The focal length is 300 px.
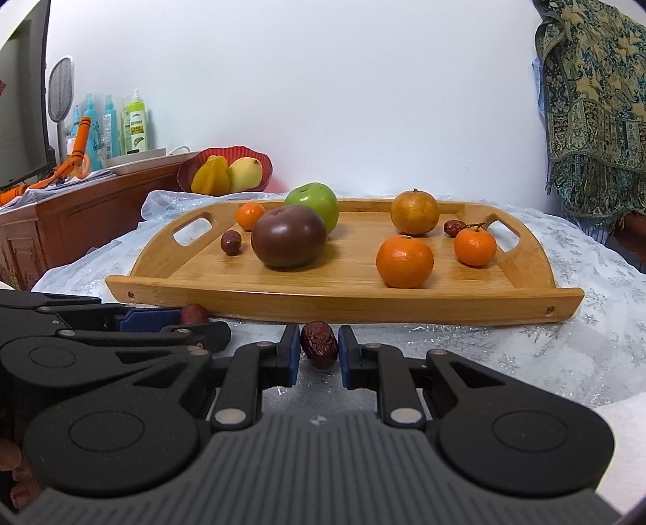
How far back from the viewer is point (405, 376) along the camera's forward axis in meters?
0.076

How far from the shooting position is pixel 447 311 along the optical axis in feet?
0.579

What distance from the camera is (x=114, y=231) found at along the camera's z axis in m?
0.474

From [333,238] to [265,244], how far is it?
0.314 ft

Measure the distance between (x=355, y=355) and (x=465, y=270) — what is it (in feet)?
0.587

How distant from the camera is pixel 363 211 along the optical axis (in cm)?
41.0

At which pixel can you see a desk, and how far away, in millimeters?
[565,343], 151 millimeters

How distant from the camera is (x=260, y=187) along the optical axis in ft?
2.028

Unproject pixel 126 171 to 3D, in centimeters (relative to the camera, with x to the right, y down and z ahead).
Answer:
(-40.4, -18.3, 51.6)

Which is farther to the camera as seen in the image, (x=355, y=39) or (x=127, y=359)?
(x=355, y=39)

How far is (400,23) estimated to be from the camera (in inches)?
21.90

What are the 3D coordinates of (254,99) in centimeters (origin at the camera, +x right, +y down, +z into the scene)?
(-17.5, -42.0, 70.7)

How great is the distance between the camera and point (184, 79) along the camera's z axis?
2.332 feet

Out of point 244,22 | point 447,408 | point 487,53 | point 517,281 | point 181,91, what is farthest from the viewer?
point 181,91

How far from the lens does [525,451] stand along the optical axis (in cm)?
3.8

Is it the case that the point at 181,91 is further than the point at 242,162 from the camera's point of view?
Yes

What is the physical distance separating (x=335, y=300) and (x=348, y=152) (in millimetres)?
610

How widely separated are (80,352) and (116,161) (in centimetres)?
63.2
